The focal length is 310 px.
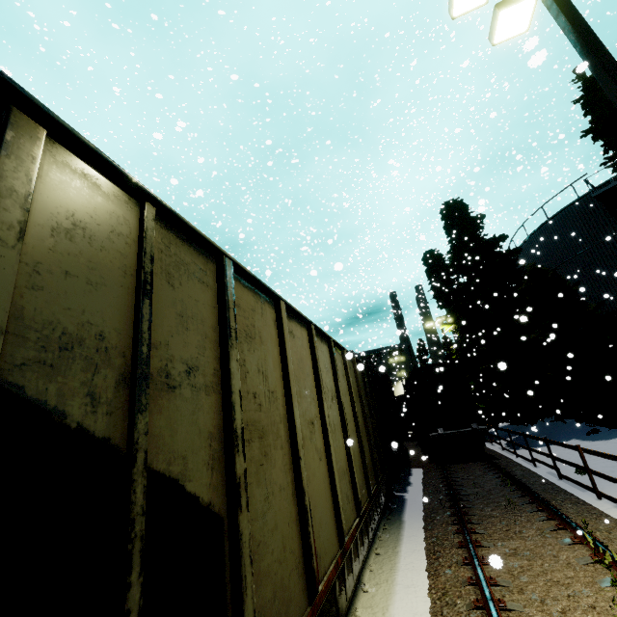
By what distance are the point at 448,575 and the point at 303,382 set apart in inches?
198

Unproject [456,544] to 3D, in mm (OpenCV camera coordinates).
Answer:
(3204, 5104, 6680)

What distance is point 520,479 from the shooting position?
1088 centimetres

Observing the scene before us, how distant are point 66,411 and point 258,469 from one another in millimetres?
1581

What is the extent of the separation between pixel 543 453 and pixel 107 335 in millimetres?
15389

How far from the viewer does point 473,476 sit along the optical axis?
1242 centimetres

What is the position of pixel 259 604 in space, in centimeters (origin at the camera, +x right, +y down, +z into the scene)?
(-32, 194, 202)

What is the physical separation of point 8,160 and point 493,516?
10851mm

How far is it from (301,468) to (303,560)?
733 mm

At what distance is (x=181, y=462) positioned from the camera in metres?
1.68

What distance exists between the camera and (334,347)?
612 centimetres

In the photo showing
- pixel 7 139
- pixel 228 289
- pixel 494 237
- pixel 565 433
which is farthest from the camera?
pixel 494 237

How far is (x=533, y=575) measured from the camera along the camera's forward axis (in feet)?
17.1

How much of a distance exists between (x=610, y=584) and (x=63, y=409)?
7.45m

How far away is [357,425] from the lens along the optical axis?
6168 millimetres

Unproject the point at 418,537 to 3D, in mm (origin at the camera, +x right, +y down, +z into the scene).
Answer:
(2707, 5616, 7566)

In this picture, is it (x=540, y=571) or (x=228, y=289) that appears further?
(x=540, y=571)

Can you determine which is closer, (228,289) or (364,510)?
(228,289)

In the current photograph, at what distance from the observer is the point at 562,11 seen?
471cm

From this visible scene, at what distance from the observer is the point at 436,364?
59.7 feet

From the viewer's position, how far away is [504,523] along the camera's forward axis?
7484 mm

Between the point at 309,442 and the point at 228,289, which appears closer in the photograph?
the point at 228,289

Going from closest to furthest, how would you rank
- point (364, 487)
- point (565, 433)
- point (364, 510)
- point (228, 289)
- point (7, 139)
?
point (7, 139) < point (228, 289) < point (364, 510) < point (364, 487) < point (565, 433)
